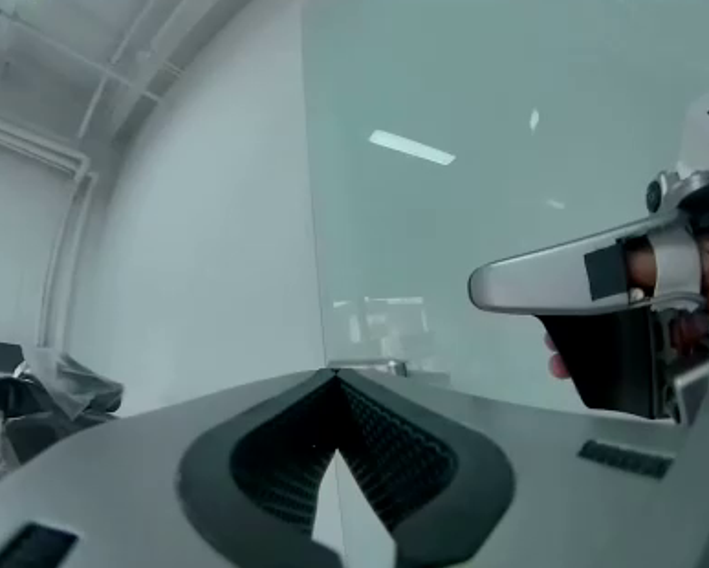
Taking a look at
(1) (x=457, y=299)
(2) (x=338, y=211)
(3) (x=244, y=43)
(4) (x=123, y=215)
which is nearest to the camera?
(1) (x=457, y=299)

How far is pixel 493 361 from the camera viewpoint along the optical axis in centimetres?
35.8

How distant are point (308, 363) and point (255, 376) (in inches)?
7.42

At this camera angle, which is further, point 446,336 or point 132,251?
point 132,251

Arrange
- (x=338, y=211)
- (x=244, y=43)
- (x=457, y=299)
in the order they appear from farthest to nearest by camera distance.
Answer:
(x=244, y=43) > (x=338, y=211) > (x=457, y=299)

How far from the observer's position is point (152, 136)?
71.79 inches

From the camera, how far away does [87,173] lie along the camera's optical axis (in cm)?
208.6

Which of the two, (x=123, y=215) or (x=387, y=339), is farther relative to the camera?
(x=123, y=215)

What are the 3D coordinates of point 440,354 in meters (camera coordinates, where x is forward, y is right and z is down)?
(0.409, 0.128, 0.107)

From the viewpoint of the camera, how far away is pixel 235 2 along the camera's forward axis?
4.645 feet

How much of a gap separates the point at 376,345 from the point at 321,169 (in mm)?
417

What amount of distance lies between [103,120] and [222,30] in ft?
6.240

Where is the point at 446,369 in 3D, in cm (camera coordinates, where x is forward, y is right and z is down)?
(40.1, 13.4, 12.7)

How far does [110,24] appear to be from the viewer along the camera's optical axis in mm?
1246

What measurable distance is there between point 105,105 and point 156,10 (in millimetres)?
1379

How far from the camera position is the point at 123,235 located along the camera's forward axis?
1.648 m

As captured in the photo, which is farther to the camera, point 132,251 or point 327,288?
point 132,251

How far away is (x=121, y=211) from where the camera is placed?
1851 mm

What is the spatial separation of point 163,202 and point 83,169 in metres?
1.961

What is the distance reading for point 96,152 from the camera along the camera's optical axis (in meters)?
2.224

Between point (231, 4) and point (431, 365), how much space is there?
9.157ft

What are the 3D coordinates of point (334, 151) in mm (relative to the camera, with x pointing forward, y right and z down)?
(591, -45, -307)

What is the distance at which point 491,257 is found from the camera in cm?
36.8
